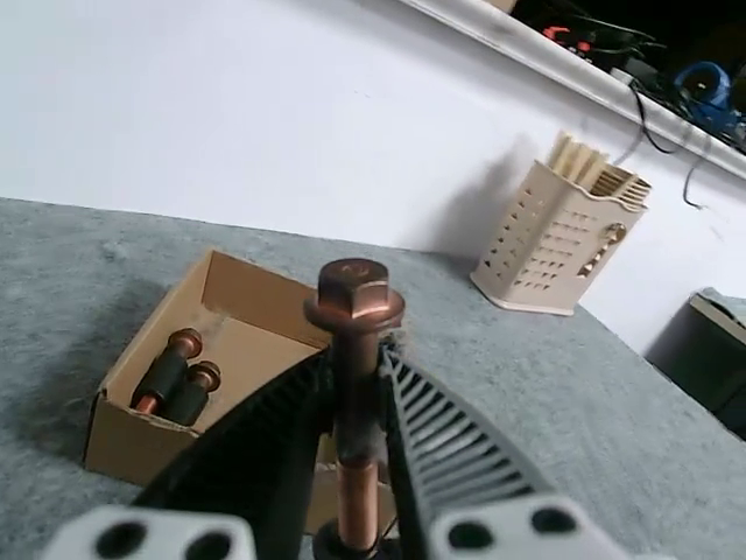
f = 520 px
Let's figure out how wide the cream perforated holder @ (565, 239) is.
=> 14.9 centimetres
How far is the copper bolt @ (356, 306) from me, looking through this camera?
=> 11.2 centimetres
How long is the cream perforated holder @ (565, 239) at its longest point?
=> 22.8 centimetres
Tell me how far into the scene the cream perforated holder @ (565, 239) sits, measured from the camera.
=> 62.2 centimetres
If you stretched a string from the copper bolt @ (356, 306) straight to the cream perforated holder @ (565, 239), how long would it be?
=> 56.3 centimetres
